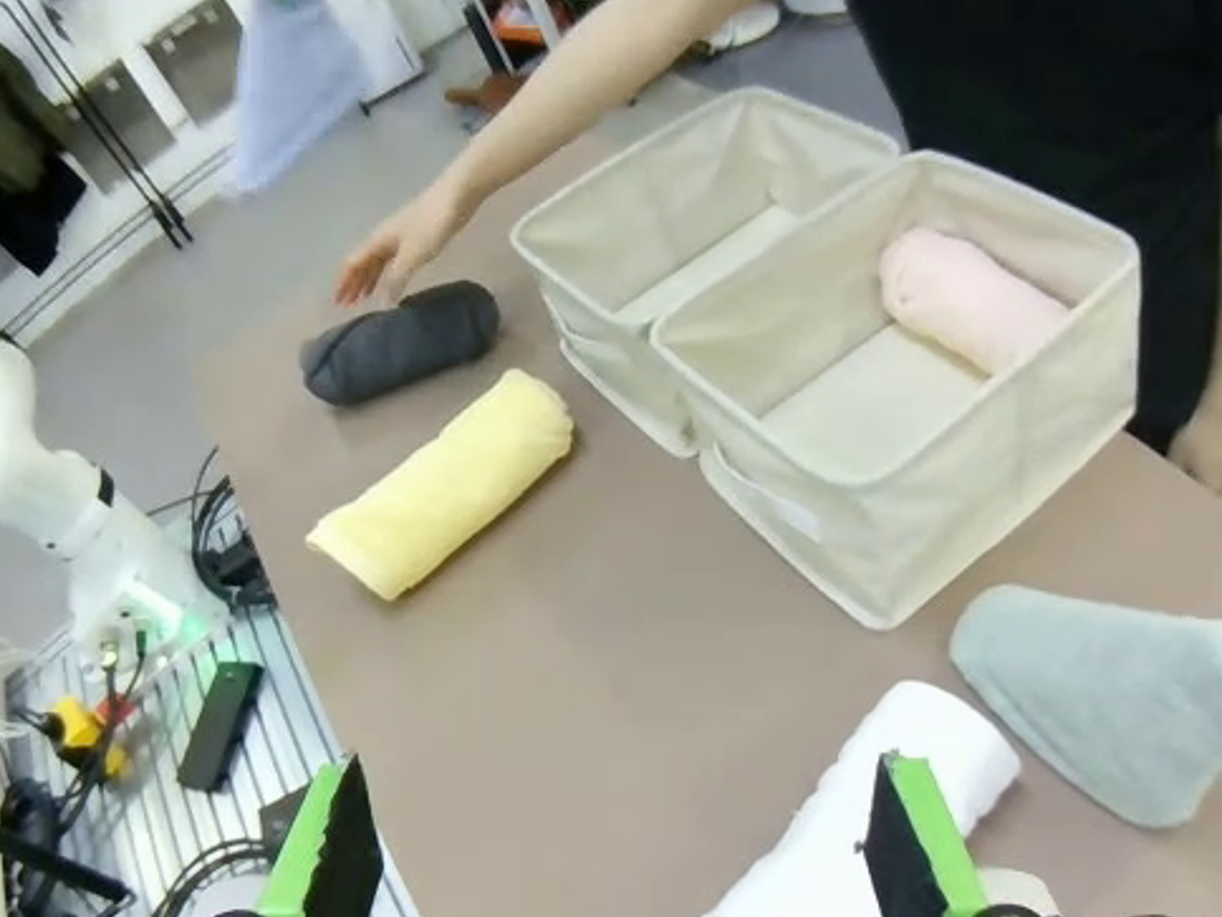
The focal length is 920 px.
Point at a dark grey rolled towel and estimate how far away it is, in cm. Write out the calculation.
Position in the image: (400, 337)
Endpoints: (387, 309), (415, 382)
Apparent size = √((415 − 387)² + (382 − 309)²) = 78 px
Actual size ≈ 7.9 cm
Depth = focal length × actual size / apparent size = 920 × 7.9 / 78 = 93.2 cm
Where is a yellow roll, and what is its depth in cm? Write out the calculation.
Position in the image: (448, 481)
Endpoints: (348, 570), (561, 400)
Apparent size = √((561 − 348)² + (570 − 400)²) = 273 px
Actual size ≈ 21.7 cm
Depth = focal length × actual size / apparent size = 920 × 21.7 / 273 = 73.1 cm
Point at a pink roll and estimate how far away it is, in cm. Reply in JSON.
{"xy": [975, 296], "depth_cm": 61.4}
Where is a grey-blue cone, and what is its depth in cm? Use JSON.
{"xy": [1119, 693], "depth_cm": 37.3}
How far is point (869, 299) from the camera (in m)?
0.702
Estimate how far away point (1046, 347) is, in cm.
47.8
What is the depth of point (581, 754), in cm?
60.0
